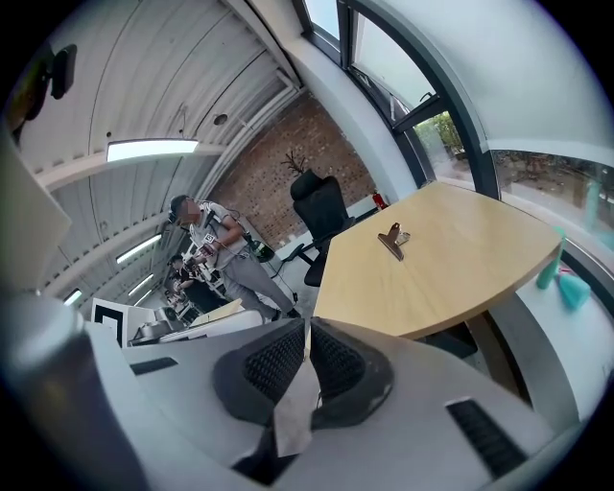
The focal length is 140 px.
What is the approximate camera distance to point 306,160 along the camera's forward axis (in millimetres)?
2395

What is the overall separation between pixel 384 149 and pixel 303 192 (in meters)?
0.956

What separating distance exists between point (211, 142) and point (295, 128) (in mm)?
1564

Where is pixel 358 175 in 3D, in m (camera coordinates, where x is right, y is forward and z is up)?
(0.880, 2.360, 1.255)

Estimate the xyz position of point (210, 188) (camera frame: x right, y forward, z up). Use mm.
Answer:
(-2203, 2786, 1311)

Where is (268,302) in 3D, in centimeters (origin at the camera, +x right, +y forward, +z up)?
(-69.3, 235.5, -95.8)

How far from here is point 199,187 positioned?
2.984m

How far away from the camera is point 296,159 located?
2409 millimetres

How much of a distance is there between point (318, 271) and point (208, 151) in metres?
2.780

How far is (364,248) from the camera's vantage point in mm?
519

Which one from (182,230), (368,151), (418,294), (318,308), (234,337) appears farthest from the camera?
(182,230)

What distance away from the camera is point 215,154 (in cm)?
241.7

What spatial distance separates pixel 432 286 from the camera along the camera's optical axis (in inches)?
9.18

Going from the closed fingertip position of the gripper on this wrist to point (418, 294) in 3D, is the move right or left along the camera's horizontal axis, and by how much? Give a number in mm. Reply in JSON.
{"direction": "right", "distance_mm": 226}

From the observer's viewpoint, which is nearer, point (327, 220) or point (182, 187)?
point (327, 220)

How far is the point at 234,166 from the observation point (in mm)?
2627

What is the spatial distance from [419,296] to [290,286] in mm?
2257

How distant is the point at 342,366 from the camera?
66 mm

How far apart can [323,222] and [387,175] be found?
0.910 meters

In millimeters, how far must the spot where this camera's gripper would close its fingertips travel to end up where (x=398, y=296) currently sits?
265

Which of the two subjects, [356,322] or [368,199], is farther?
[368,199]

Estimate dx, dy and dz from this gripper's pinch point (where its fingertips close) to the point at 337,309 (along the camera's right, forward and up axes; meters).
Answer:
(0.082, 0.256, -0.112)

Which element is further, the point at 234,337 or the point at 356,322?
the point at 356,322

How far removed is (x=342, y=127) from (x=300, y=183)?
1549 mm

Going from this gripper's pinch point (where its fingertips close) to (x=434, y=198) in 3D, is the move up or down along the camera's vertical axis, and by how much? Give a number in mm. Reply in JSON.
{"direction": "up", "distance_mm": 242}

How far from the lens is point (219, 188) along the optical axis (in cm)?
290.8

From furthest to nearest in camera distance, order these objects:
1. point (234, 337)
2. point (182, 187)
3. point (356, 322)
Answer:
point (182, 187) > point (356, 322) > point (234, 337)
